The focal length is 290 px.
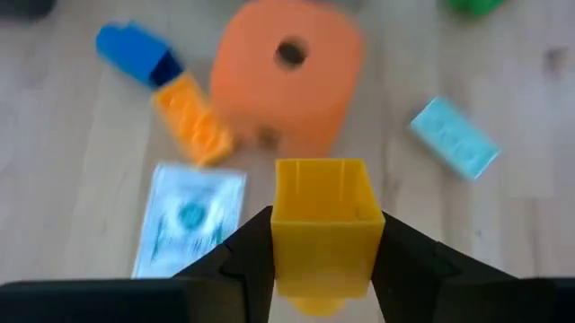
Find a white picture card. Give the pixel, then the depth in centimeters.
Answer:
(194,220), 20.0 centimeters

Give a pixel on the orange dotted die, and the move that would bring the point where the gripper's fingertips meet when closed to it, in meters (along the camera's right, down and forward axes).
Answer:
[287, 76], offset (-0.011, -0.066, 0.047)

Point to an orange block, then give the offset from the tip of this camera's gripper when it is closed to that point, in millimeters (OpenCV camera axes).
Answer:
(191,126), offset (-81, -47, 101)

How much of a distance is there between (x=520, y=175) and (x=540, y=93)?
7.5 centimetres

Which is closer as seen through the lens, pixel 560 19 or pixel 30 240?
pixel 30 240

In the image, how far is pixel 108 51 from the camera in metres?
0.210

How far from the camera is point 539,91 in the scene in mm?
243

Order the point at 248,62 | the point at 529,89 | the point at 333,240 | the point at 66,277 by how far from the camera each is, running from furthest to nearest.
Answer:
the point at 529,89 > the point at 66,277 > the point at 248,62 > the point at 333,240

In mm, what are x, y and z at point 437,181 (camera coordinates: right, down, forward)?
(116, 14, 228)

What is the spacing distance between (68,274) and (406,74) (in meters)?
0.305

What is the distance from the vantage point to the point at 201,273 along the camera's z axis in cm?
6.0

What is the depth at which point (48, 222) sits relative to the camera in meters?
0.217

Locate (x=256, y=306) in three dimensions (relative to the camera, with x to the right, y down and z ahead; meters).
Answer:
(-0.008, 0.035, 0.071)

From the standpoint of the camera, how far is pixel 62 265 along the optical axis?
0.693 ft

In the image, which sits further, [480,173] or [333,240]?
[480,173]

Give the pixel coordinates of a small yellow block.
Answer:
(328,215)

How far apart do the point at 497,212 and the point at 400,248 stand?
202mm

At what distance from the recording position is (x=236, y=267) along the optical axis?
62 mm

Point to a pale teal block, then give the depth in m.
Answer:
[454, 135], 0.223 m

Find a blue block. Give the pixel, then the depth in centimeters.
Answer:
[135, 54], 20.9 centimeters

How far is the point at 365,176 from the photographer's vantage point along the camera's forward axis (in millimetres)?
99

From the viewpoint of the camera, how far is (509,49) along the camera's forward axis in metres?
0.250

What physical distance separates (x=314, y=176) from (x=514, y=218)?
0.680 ft
